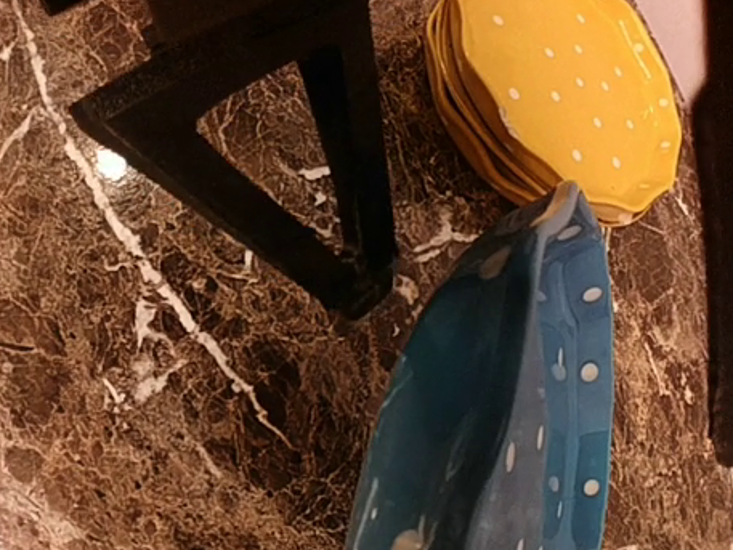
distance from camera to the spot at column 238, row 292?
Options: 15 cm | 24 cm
24 cm
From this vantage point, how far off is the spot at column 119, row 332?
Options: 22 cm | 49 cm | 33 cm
22 cm
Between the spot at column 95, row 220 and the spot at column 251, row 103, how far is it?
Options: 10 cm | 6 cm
10 cm
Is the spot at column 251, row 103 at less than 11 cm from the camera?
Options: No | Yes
No
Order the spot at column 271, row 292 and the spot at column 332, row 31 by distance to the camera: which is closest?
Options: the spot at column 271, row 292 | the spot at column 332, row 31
the spot at column 332, row 31
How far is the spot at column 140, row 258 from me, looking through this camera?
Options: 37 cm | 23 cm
23 cm
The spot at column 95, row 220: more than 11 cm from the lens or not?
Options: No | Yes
Yes
